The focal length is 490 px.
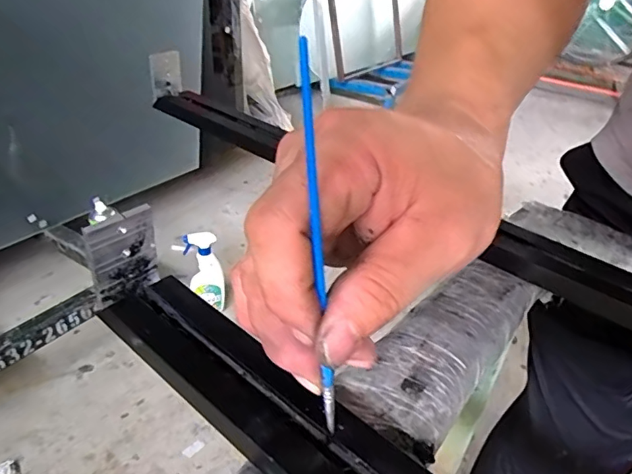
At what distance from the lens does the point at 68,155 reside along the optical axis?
1.808 meters

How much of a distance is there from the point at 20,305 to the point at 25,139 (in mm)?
639

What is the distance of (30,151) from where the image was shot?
1.723 meters

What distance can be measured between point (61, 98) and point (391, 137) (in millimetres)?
1853

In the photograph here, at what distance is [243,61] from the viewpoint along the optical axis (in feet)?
6.705

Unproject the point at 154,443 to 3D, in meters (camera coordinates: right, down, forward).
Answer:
(-0.349, 0.448, 1.063)

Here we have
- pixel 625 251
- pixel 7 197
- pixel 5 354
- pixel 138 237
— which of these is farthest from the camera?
pixel 7 197

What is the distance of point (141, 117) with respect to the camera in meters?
1.977

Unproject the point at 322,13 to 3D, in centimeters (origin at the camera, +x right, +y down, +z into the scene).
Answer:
(3.7, -120.6, 264.9)

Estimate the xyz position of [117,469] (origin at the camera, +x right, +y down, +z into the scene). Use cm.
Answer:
(-40.9, 47.8, 101.0)

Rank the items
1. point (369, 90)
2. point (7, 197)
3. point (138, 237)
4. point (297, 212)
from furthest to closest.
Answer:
1. point (369, 90)
2. point (7, 197)
3. point (138, 237)
4. point (297, 212)

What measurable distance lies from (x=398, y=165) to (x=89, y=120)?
1917 mm

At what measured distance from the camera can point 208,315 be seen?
256mm

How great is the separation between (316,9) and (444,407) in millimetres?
2694

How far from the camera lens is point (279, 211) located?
0.155m

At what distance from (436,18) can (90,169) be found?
1851 mm

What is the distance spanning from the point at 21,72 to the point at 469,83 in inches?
68.30

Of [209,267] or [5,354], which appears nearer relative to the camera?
[5,354]

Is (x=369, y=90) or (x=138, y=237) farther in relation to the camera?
(x=369, y=90)

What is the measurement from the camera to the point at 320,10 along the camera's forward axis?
102.85 inches

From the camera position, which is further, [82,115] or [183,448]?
[82,115]

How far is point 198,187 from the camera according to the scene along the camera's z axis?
198.0 centimetres

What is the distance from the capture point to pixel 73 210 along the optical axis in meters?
1.842
